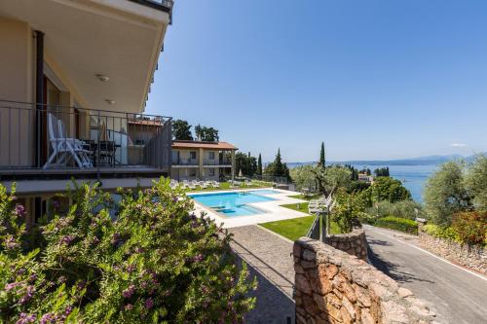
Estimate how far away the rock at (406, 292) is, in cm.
352.5
